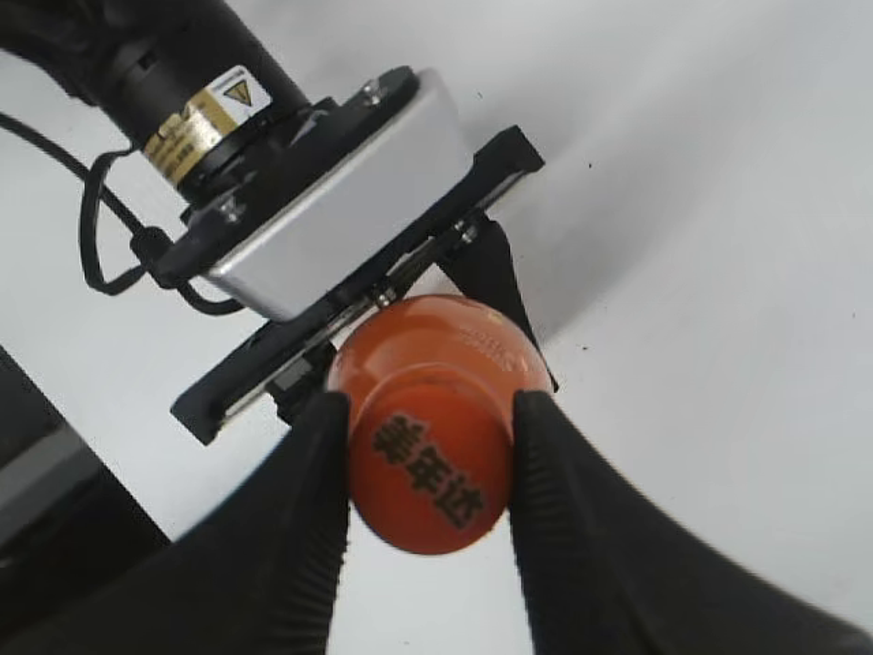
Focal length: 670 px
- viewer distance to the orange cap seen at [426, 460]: 109 millimeters
